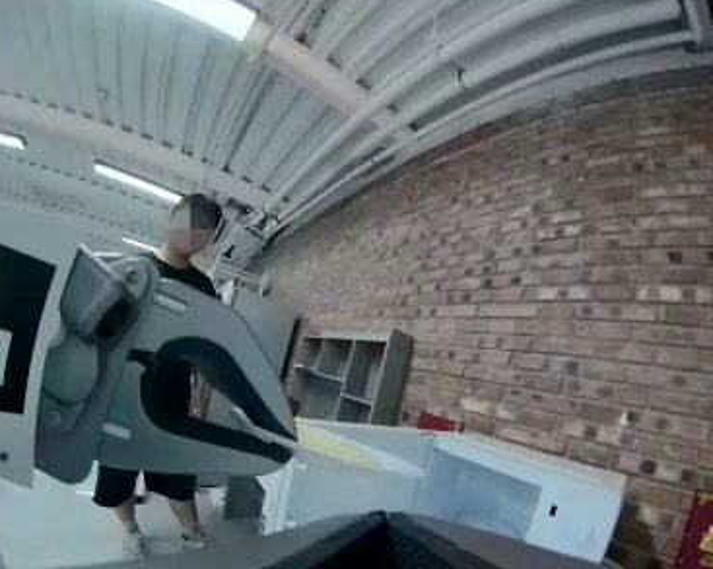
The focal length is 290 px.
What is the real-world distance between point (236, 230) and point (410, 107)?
2773 millimetres

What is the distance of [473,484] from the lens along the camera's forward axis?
2.280 ft

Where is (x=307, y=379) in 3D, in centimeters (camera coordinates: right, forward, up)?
(-30.6, 172.1, -57.0)

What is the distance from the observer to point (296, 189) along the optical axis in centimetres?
260.5

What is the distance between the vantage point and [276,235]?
3.744 m

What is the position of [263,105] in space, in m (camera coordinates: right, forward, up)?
(-0.713, 2.192, 1.392)

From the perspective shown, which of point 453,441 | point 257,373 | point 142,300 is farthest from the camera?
point 453,441

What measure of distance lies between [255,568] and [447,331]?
1120mm

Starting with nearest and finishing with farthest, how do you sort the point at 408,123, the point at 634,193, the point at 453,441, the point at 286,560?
the point at 286,560 < the point at 453,441 < the point at 634,193 < the point at 408,123

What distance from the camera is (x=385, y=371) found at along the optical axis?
1117 millimetres

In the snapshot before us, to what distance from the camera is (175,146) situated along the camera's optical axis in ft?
9.116

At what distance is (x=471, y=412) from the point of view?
2.840 ft

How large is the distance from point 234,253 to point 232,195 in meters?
1.101

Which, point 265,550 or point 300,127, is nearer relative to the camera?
point 265,550

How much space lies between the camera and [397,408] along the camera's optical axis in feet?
3.683

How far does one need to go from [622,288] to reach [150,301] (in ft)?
3.258

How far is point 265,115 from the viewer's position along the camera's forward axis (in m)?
2.285

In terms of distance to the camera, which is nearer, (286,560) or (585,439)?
(286,560)

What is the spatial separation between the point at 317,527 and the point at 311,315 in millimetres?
2052

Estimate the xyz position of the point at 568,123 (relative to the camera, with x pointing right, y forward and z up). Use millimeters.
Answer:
(842, 1039, 729)

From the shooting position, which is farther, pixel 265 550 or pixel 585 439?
pixel 585 439

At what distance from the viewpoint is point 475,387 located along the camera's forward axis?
0.898m

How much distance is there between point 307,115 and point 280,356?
1.792 metres
